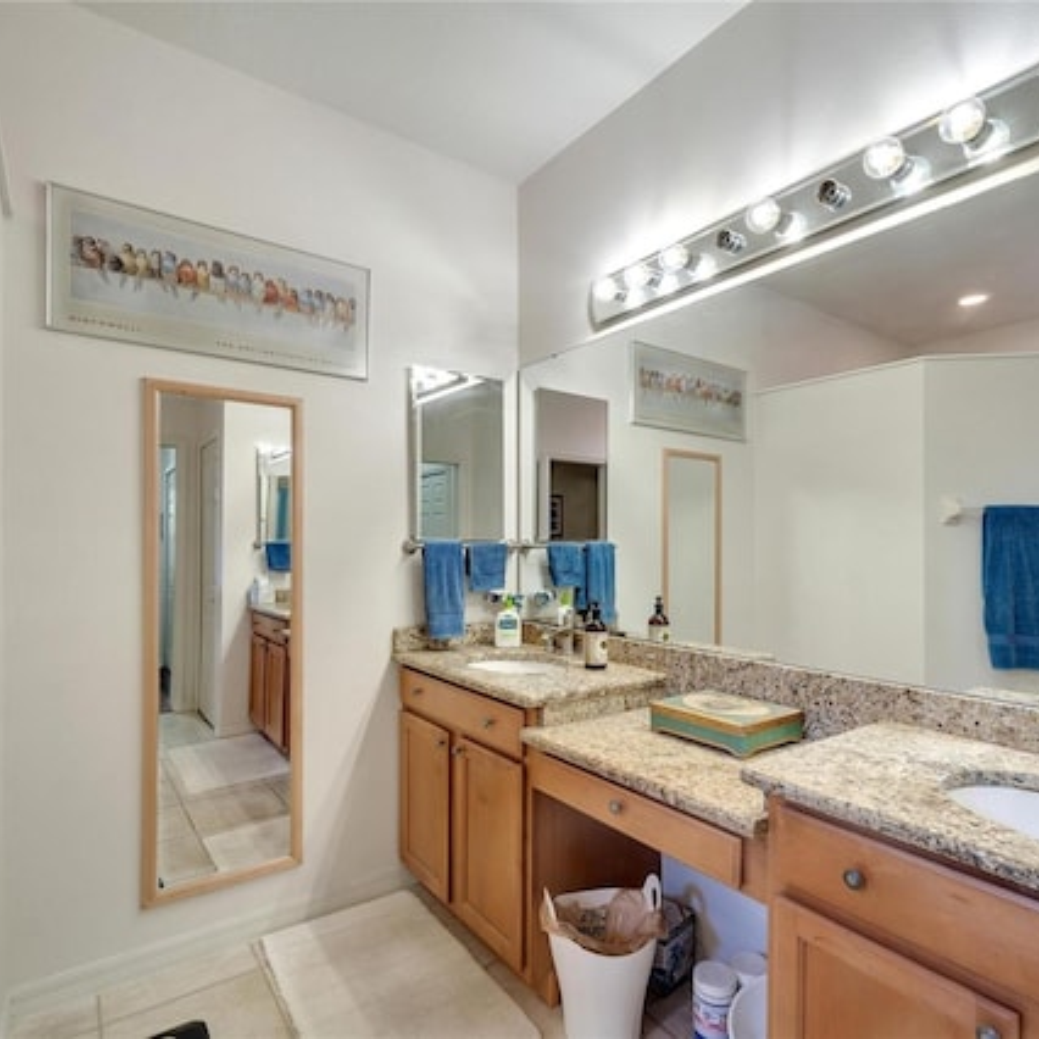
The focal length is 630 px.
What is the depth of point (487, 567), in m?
2.69
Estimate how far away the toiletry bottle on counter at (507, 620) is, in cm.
263.7
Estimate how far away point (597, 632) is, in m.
2.19
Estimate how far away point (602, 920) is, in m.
1.80
